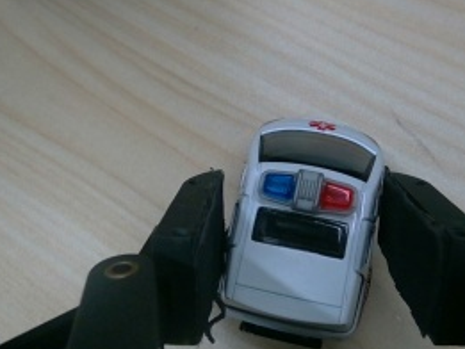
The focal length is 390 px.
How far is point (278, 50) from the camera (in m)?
0.14
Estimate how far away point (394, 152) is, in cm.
13.0
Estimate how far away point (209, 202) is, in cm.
8.4
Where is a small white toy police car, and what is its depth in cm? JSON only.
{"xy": [305, 209], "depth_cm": 8.3}
